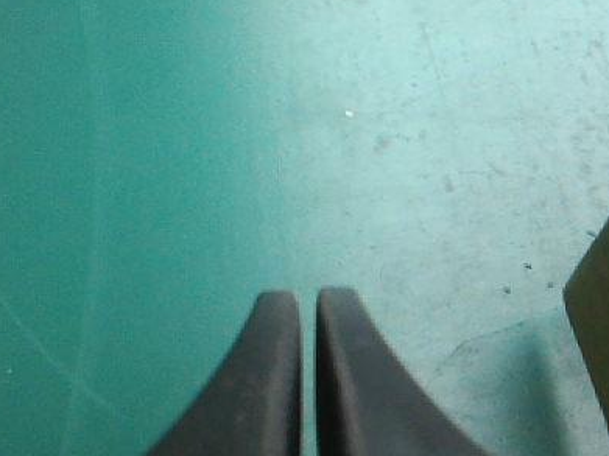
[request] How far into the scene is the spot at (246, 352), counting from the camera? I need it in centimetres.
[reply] 10 cm
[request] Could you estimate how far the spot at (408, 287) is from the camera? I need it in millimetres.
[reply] 308 mm
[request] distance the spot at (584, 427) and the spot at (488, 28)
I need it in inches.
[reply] 7 in
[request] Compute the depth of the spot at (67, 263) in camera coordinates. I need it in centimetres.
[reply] 32 cm
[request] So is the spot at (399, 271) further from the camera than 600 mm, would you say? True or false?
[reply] False
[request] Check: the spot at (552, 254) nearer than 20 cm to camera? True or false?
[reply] False
